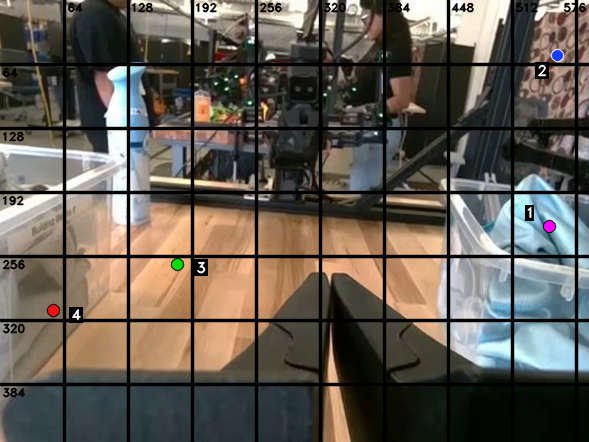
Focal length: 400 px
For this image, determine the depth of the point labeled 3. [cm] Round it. 52 cm
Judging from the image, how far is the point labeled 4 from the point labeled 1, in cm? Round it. 42 cm
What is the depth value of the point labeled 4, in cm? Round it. 34 cm
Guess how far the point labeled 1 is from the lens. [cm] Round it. 33 cm
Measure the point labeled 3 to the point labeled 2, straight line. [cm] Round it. 172 cm
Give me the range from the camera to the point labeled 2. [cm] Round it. 154 cm
